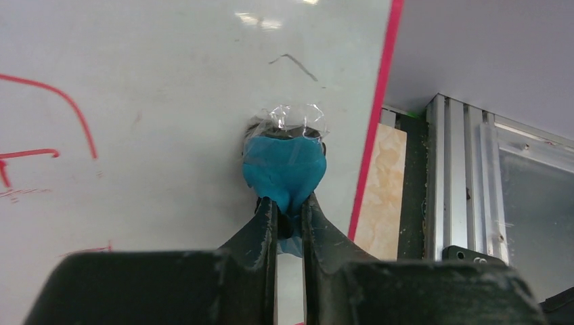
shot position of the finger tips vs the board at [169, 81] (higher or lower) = Lower.
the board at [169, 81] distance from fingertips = 3.2 in.
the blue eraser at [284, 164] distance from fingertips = 1.4 in.
